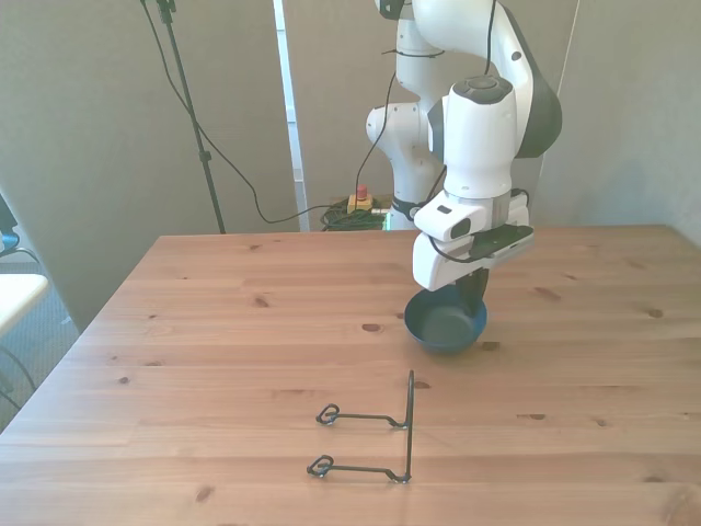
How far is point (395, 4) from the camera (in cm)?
79.1
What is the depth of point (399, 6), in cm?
79.9
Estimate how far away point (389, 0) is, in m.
0.790
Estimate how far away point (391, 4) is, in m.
0.796
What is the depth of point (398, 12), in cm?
81.1
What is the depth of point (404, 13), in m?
0.818
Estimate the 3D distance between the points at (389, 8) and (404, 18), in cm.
4.4
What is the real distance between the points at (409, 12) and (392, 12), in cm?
3.1
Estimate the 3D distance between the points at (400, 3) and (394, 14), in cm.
2.5
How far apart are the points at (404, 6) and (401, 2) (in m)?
0.009
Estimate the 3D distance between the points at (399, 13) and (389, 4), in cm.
2.9
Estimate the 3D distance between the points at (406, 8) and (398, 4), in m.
0.024
